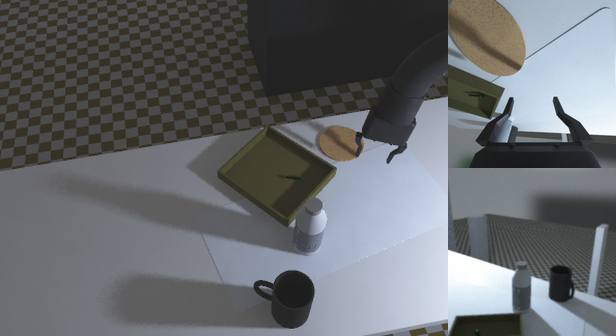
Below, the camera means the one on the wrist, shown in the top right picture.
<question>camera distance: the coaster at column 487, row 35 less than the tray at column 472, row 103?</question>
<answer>Yes.</answer>
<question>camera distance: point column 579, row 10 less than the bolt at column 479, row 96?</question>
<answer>Yes.</answer>
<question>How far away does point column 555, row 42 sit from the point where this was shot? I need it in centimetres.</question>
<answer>9.4 cm.</answer>
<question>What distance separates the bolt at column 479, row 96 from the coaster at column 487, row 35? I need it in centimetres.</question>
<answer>15.2 cm.</answer>
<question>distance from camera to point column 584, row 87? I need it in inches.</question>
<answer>5.4 in.</answer>
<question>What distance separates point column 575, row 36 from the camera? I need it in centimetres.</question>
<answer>8.7 cm.</answer>
